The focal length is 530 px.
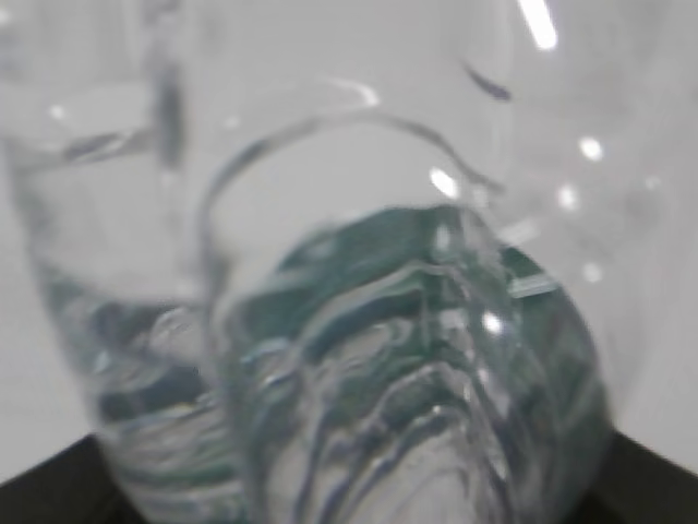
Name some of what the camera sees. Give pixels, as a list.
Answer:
- bottle [381, 361]

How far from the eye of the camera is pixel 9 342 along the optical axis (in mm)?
293

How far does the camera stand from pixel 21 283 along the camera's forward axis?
0.294 m
